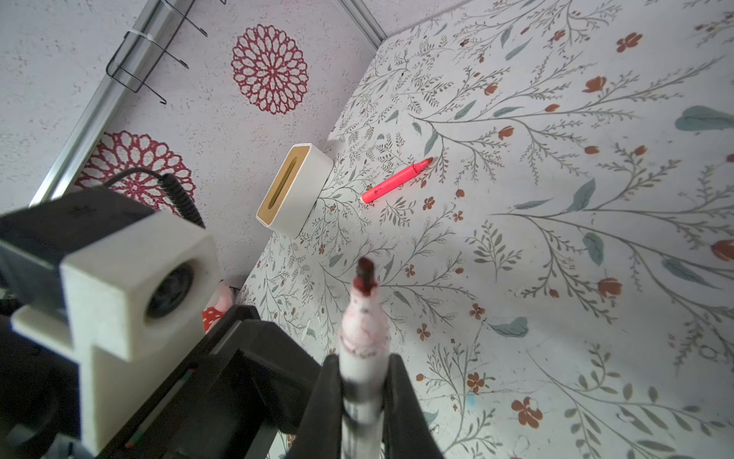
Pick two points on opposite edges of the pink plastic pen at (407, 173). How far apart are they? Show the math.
Actual span: about 11.6 cm
Opposite edges: (362, 200), (433, 159)
Apparent span = sqrt((433 - 362)^2 + (200 - 159)^2) = 82 px
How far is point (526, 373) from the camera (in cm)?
17.9
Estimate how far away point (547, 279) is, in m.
0.192
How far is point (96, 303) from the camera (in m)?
0.062
